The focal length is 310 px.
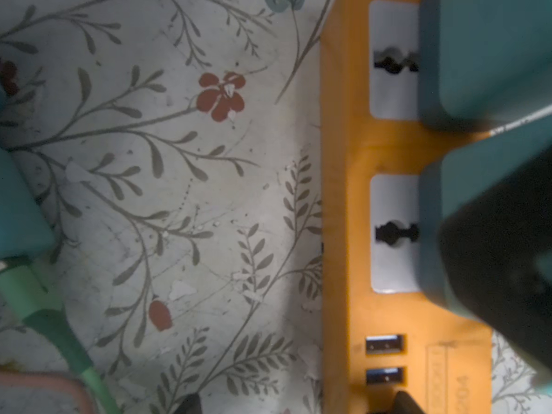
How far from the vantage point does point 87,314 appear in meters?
0.112

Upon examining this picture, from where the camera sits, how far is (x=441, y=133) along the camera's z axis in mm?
93

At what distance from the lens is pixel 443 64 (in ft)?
0.260

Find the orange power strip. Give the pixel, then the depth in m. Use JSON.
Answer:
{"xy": [345, 156], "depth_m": 0.093}

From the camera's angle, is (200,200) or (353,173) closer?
(353,173)

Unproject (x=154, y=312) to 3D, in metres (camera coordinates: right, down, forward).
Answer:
(-0.044, 0.036, 0.114)

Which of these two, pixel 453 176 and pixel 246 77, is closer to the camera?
pixel 453 176

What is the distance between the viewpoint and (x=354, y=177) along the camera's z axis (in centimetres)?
9.2

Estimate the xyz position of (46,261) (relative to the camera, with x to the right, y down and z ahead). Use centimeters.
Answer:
(-7.9, 1.8, 11.2)

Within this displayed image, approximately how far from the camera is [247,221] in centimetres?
11.9

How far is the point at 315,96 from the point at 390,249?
2.54 inches

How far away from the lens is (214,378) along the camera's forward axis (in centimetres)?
11.4

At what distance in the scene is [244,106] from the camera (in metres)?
0.122

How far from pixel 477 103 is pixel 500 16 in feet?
0.057

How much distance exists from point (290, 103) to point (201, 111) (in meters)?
0.033

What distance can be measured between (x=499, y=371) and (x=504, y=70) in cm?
12.2

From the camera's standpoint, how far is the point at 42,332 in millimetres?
96
